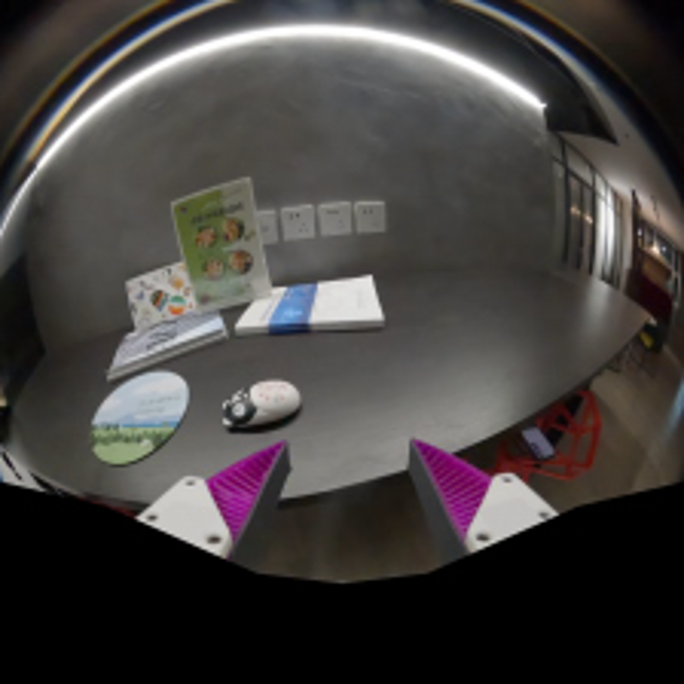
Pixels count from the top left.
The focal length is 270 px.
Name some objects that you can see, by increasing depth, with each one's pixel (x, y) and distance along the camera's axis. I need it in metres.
white computer mouse: [270, 401], 0.301 m
round landscape mouse pad: [141, 413], 0.316 m
white paper stack: [138, 349], 0.480 m
green menu sign: [218, 236], 0.559 m
white paper stack: [352, 303], 0.573 m
white patterned card: [166, 294], 0.614 m
white wall socket: [267, 218], 0.633 m
white wall socket: [297, 221], 0.657 m
white wall socket: [334, 218], 0.677 m
white wall socket: [371, 215], 0.694 m

